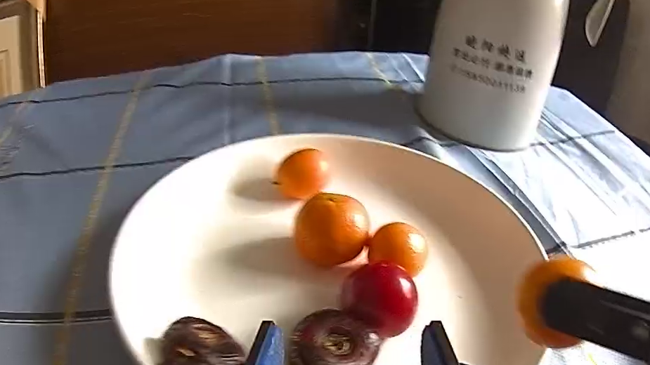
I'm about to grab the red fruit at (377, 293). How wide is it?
My estimate is 3.9 cm.
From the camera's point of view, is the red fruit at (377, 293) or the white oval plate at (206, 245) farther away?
The white oval plate, by depth.
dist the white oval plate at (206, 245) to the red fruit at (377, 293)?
They're about 12.2 cm apart.
